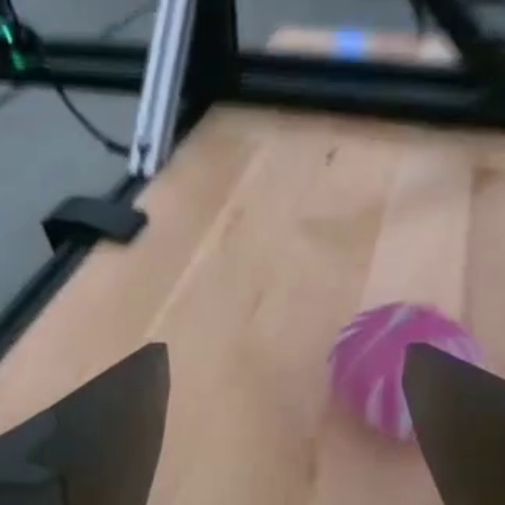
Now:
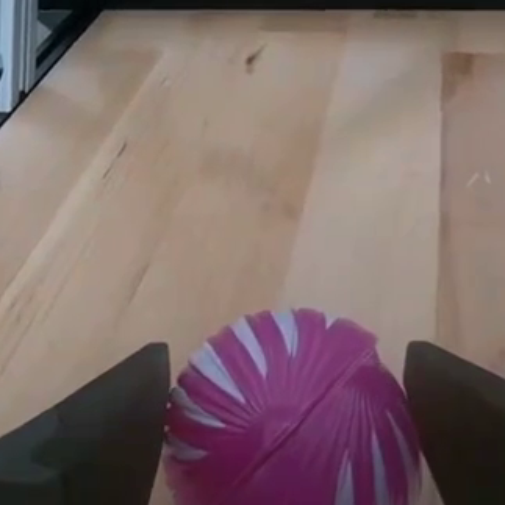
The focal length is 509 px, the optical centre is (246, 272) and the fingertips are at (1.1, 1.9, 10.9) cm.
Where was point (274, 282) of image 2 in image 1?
[351, 314]
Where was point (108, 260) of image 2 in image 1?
[235, 286]
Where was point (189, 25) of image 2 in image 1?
[280, 125]
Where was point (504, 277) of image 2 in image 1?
out of view
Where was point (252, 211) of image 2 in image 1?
[334, 264]
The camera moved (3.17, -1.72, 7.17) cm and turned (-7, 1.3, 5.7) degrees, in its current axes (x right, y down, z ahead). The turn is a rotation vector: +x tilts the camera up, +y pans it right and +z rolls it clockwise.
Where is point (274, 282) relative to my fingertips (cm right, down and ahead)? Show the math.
Same point in image 1: (351, 314)
Lens distortion: small
Corrected for the turn = (351, 314) rotated by (7, -1.3, -5.7) degrees = (339, 242)
Parallax in x = 339 - 274 = 65 px
Pixels from centre = 339 - 246 = 93 px
Depth = (focal length × move right - pixels from centre × move ahead) / parallax = (509 × 3.17 - 93 × 7.17) / 65 = (1613.53 - 666.81) / 65 = 946.72 / 65 = 14.6 cm
Right of the camera = (x - centre x) × depth / focal length = (274 - 246) × 14.6 / 509 = 0.8 cm
Down from the camera = (y - centre y) × depth / focal length = (282 - 272) × 14.6 / 509 = 0.3 cm
Offset = (right, down, depth) - fingertips = (0.8, 0.3, 14.6) - (1.1, 1.9, 10.9) = (-0.3, -1.6, 3.7) cm
Between the fingers? no
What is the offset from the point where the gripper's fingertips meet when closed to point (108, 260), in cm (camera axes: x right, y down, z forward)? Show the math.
Same point in image 1: (235, 286)
Lens distortion: small
Corrected for the turn = (235, 286) rotated by (7, -1.3, -5.7) degrees = (222, 225)
Parallax in x = 222 - 108 = 114 px
Pixels from centre = 222 - 246 = -24 px
Depth = (focal length × move right - pixels from centre × move ahead) / parallax = (509 × 3.17 - (-24) × 7.17) / 114 = (1613.53 - (-172.08)) / 114 = 1785.61 / 114 = 15.7 cm
Right of the camera = (x - centre x) × depth / focal length = (108 - 246) × 15.7 / 509 = -4.3 cm
Down from the camera = (y - centre y) × depth / focal length = (260 - 272) × 15.7 / 509 = -0.4 cm
Offset = (right, down, depth) - fingertips = (-4.3, -0.4, 15.7) - (1.1, 1.9, 10.9) = (-5.4, -2.3, 4.8) cm
Between the fingers? no
